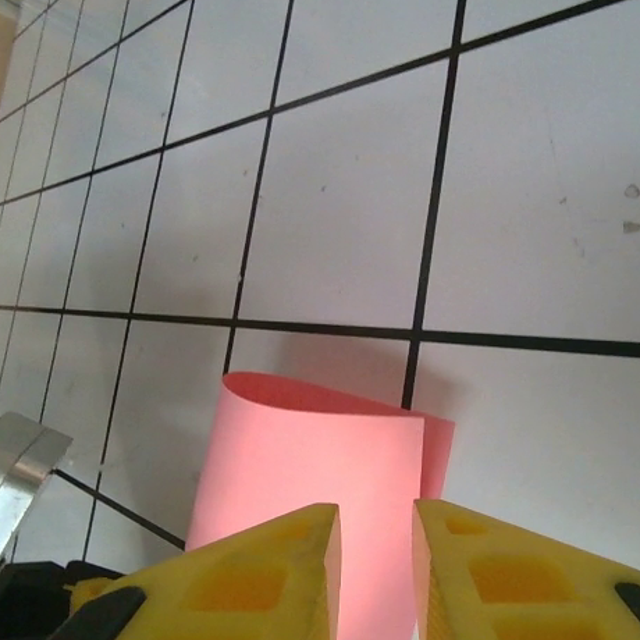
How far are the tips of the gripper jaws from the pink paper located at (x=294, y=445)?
The fingertips are 7.0cm from the pink paper located at (x=294, y=445).
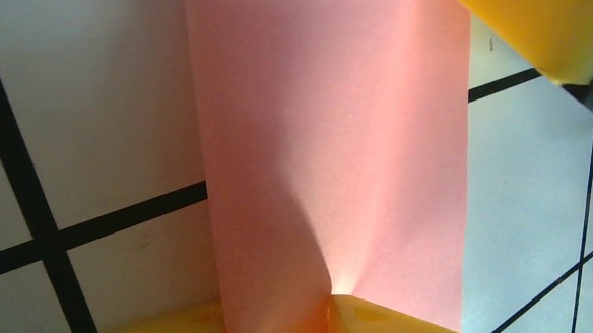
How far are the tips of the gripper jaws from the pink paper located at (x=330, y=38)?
The fingertips are 6.3cm from the pink paper located at (x=330, y=38).
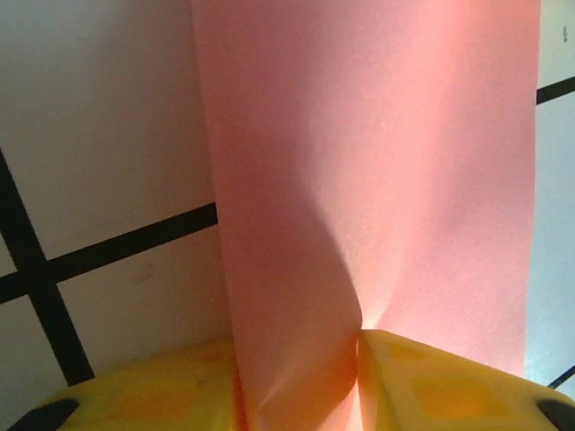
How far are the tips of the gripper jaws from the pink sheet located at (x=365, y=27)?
The fingertips are 6.4cm from the pink sheet located at (x=365, y=27).
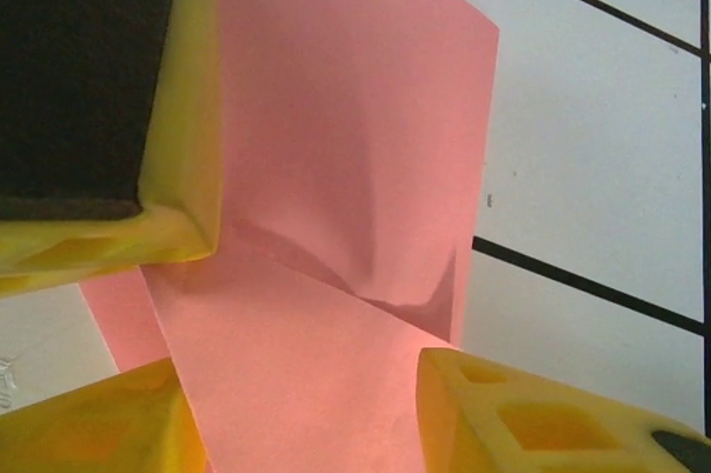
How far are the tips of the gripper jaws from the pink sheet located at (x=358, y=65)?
The fingertips are 8.7cm from the pink sheet located at (x=358, y=65).
